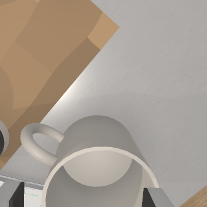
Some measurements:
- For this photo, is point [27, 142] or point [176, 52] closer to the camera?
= point [27, 142]
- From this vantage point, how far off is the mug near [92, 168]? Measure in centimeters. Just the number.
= 25.2
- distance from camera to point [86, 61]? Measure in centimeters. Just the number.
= 23.2
